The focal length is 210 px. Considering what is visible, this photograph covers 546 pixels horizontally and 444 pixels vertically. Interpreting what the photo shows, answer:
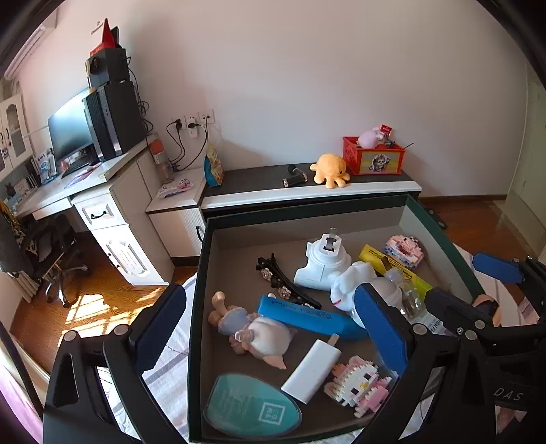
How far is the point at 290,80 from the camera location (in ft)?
3.025

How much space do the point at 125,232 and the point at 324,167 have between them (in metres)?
0.992

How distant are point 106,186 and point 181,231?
1.504 feet

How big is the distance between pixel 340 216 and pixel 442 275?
0.525 feet

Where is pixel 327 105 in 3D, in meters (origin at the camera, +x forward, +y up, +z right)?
(1.015, 0.674, 0.333)

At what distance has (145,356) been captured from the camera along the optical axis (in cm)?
6.2

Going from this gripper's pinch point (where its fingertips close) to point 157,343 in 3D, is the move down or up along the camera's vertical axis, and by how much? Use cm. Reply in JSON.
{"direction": "down", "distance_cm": 1.8}

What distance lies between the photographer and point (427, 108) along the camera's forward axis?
97.0 cm

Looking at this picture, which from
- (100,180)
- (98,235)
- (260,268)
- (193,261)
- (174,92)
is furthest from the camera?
(193,261)

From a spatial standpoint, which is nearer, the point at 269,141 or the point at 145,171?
the point at 145,171

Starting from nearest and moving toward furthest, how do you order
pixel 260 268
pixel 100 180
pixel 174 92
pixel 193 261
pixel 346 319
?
pixel 346 319
pixel 260 268
pixel 100 180
pixel 174 92
pixel 193 261

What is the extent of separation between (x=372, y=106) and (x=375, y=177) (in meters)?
0.455

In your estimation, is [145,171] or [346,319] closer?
[346,319]

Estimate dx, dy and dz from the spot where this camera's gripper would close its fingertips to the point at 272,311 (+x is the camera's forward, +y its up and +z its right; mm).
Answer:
(30, -36, 3)

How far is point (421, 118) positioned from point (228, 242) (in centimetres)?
153.3

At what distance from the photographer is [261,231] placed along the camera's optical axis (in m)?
0.263

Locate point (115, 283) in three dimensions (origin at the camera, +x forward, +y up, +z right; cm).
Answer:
(110.3, -39.8, -103.8)

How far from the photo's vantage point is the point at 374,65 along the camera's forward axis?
84.1cm

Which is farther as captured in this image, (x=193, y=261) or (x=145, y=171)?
(x=193, y=261)

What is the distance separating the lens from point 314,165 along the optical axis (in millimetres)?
1048

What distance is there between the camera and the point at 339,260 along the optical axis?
0.616 feet

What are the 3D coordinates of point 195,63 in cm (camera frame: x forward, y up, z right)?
(81.6, 85.6, -39.0)

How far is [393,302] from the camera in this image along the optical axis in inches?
5.70

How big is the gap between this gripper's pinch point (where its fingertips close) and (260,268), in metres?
0.110

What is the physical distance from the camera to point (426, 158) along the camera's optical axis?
47.74 inches

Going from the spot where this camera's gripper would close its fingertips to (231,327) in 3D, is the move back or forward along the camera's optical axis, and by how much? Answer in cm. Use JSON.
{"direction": "forward", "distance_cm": 3.5}

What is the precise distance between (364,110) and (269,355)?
1.312 m
